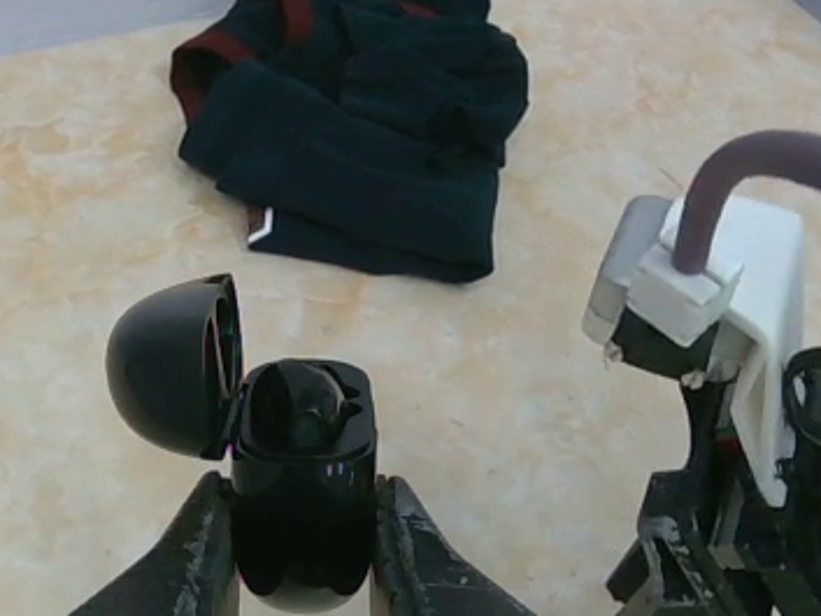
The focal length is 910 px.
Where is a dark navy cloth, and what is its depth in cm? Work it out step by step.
Pixel: (352, 101)
Edge pixels: (173, 66), (509, 132)
Span in pixels = sqrt((509 - 173)^2 + (132 - 66)^2) = 342 px
Real span: about 20.7 cm
Distance = focal length * real span / span in pixels = 910 * 20.7 / 342 = 55.1 cm
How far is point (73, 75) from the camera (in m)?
0.558
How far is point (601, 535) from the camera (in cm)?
42.9
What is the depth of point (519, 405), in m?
0.466
